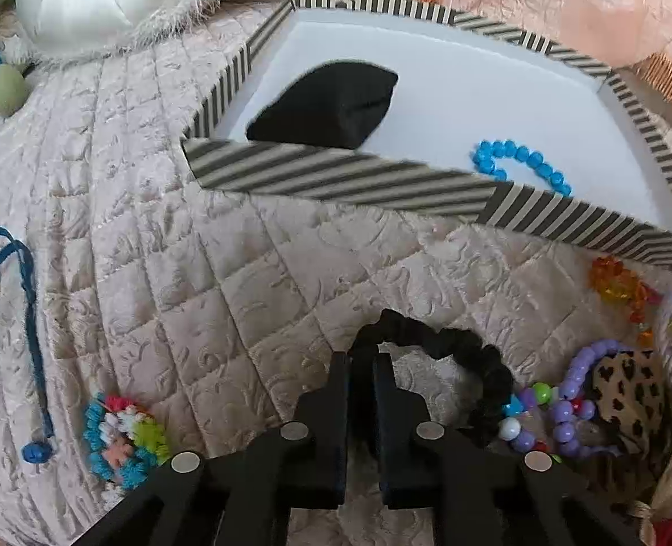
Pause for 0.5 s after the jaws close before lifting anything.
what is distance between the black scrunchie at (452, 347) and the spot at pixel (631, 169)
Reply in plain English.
24.1 cm
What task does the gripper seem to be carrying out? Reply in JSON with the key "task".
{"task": "picking up small accessories and putting them in the box"}
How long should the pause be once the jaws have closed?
0.5 s
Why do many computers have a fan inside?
The fan moves air over the hot parts to keep them from overheating.
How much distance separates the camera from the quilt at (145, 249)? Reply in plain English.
Roughly 15.7 cm.
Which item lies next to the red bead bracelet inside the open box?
The bracelet in the box is blue.
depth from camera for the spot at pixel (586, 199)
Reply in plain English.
About 18.1 cm from the camera.
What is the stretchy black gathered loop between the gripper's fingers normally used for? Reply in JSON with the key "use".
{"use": "tying back hair"}
